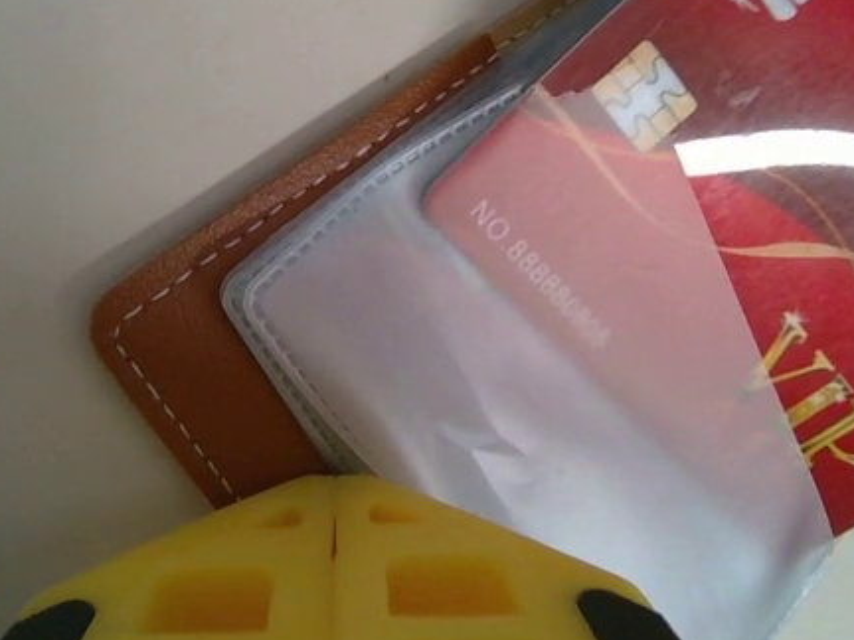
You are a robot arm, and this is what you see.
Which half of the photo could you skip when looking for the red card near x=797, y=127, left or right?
Left

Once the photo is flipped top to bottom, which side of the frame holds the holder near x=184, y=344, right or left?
Left

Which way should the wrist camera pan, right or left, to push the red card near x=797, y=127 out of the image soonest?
Left

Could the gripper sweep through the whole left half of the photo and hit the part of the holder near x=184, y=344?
Yes

